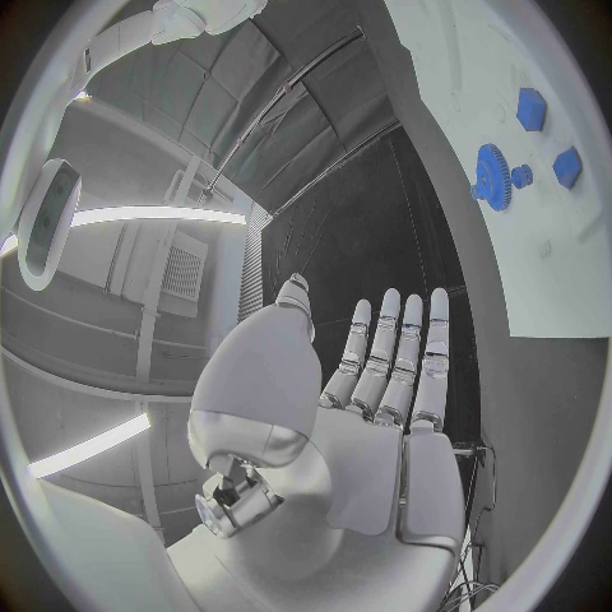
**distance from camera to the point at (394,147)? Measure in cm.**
75.2 cm.

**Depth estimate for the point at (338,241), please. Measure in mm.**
923 mm.

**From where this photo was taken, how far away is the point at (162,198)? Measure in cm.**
149.0 cm.

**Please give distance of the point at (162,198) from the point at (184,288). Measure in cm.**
94.8 cm.

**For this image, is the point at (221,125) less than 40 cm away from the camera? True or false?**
False.

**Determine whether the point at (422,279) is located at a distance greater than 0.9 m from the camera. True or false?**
False.

